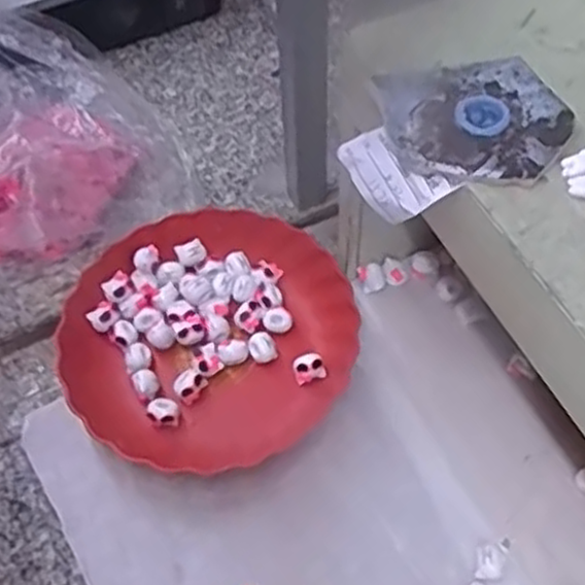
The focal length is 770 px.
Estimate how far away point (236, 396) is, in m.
0.642
